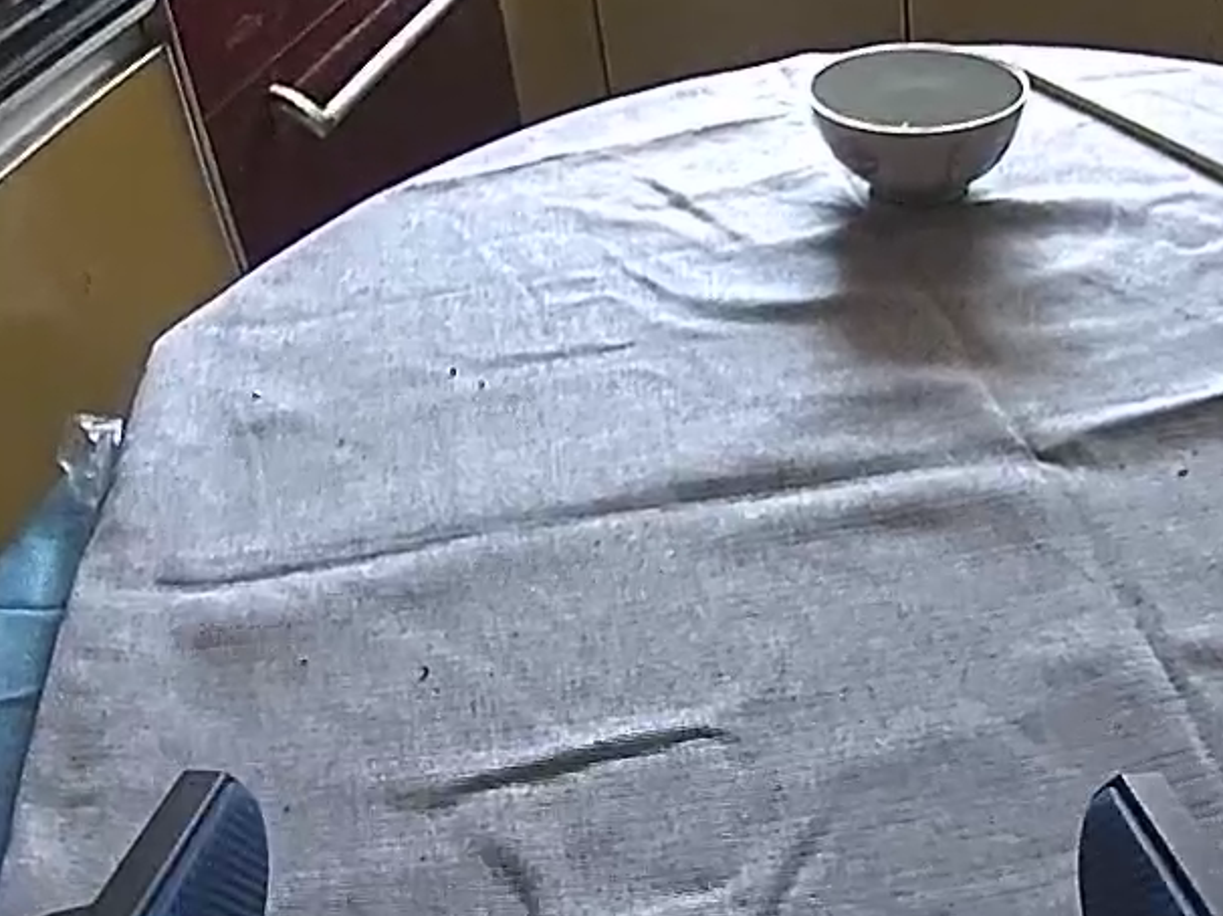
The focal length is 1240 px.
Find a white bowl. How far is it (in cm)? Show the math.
Position in the image: (907, 152)
Endpoints: (816, 122), (1018, 122)
Size in the image = 1018 - 816 = 202 px
Real size ≈ 10.0 cm
Distance from the camera = focal length * real size / size in the image = 1240 * 10.0 / 202 = 61.4 cm
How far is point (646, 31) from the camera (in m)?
1.63
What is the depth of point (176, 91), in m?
0.73
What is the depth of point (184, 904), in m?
0.10
